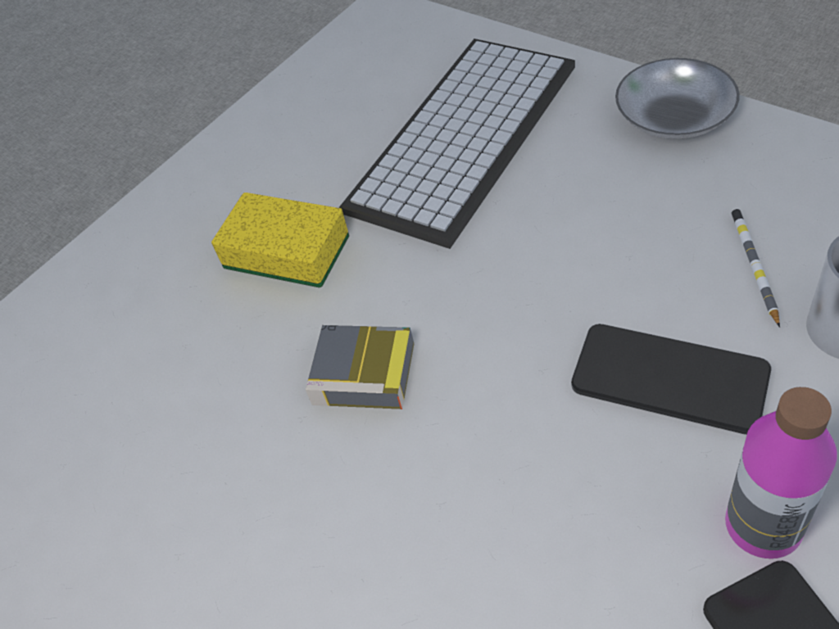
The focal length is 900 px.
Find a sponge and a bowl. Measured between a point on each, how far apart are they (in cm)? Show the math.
Sponge: pixel (281, 239), depth ~ 87.5 cm
Bowl: pixel (677, 97), depth ~ 97.3 cm
Gap in the image plane ~ 44.1 cm
Depth gap = 97.3 - 87.5 = 9.8 cm
Straight-line distance = sqrt(gap in the image plane**2 + depth gap**2) = sqrt(44.1**2 + 9.8**2) = 45.2 cm
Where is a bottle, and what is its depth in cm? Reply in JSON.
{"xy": [782, 475], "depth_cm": 56.9}
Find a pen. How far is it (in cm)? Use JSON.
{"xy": [756, 265], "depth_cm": 81.2}
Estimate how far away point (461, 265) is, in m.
0.874
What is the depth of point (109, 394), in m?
0.838
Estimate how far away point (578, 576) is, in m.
0.669
